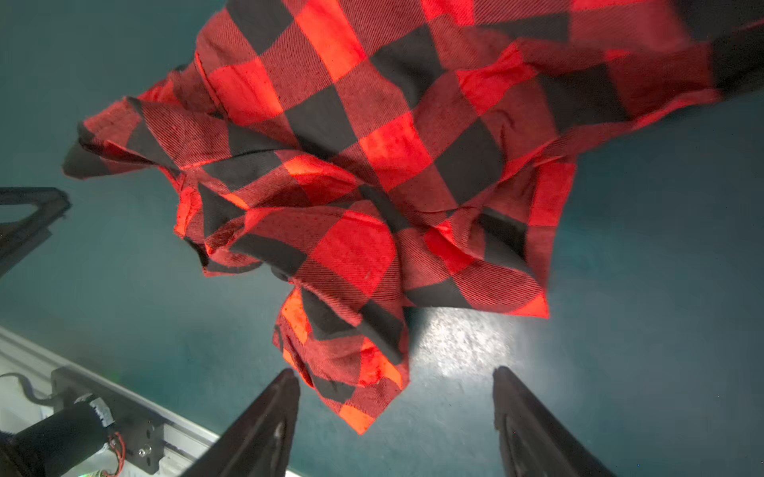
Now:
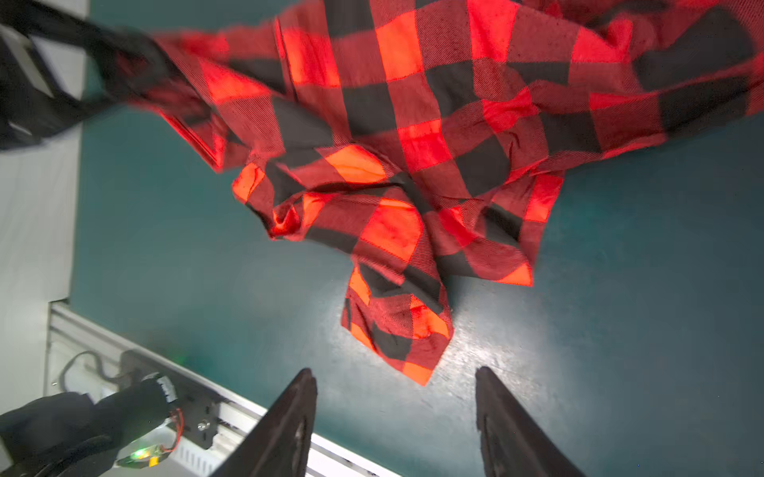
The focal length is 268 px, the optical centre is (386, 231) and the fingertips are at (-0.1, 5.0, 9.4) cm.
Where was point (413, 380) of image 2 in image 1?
[352, 427]
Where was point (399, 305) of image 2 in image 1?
[347, 349]
